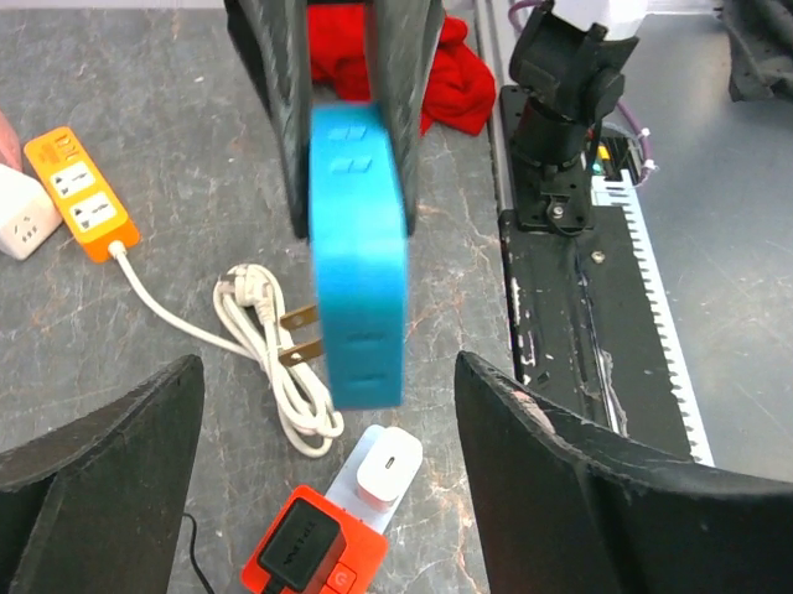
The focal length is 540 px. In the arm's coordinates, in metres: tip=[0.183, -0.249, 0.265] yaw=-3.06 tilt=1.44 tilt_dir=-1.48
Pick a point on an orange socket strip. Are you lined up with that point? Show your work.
Orange socket strip: at (94, 213)
Spot straight below the gripper: (327, 365)
Error right in the image ~ -0.228 m
Error up in the image ~ 0.258 m
Image right, in the arm's axes = (cos(yaw), sin(yaw)) = (cos(-3.06), sin(-3.06)) = (-0.997, -0.082)
Image up, in the arm's axes = (-sin(yaw), cos(yaw)) = (0.082, -0.997)
Move = error right * image right + error up * image up = -0.228 * (-0.997, -0.082) + 0.258 * (0.082, -0.997) = (0.248, -0.239) m
Goal = tip + move = (0.183, -0.249) + (0.248, -0.239) = (0.431, -0.488) m
Distance to move = sqrt(0.248**2 + (-0.239)**2) = 0.344 m
Lined up (within 0.02 m)? 0.344 >= 0.02, so no
